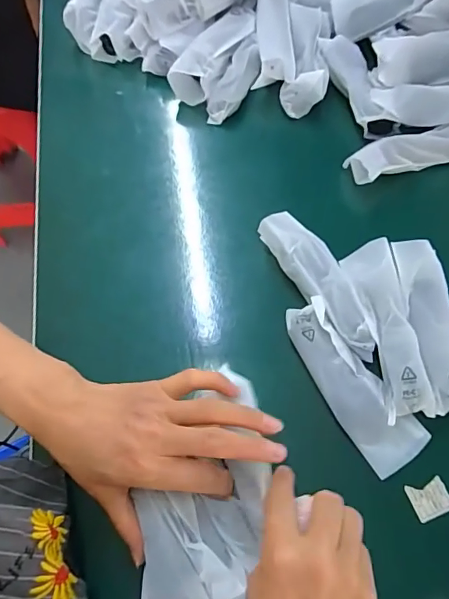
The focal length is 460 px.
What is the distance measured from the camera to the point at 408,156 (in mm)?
456

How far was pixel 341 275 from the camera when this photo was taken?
39.6 cm

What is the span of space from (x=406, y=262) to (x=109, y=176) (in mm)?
311

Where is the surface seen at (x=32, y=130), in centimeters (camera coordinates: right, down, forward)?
(-41.0, -35.9, 105.8)

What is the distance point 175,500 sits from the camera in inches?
12.22

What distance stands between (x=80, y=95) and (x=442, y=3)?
41.0 cm

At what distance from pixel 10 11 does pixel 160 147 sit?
1.811 feet

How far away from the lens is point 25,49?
2.865 ft

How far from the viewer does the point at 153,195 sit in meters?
0.480

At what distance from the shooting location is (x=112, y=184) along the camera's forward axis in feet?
1.623

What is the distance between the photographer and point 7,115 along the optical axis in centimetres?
102.9

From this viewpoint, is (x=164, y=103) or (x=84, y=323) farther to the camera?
(x=164, y=103)

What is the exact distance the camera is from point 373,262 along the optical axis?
396 millimetres

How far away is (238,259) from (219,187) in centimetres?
8.5

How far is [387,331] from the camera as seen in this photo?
36.4 centimetres

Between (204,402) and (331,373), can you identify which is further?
(331,373)

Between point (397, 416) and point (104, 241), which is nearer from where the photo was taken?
point (397, 416)

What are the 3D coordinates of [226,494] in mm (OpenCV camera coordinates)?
(2, 135, 313)

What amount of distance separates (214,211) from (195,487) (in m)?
0.274

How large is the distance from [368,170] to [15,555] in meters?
0.408

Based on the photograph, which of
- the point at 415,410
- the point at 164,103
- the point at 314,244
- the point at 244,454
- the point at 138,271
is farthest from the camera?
the point at 164,103

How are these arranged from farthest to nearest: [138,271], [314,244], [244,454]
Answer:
1. [138,271]
2. [314,244]
3. [244,454]

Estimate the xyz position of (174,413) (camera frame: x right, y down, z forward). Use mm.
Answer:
(-32, 76, 304)
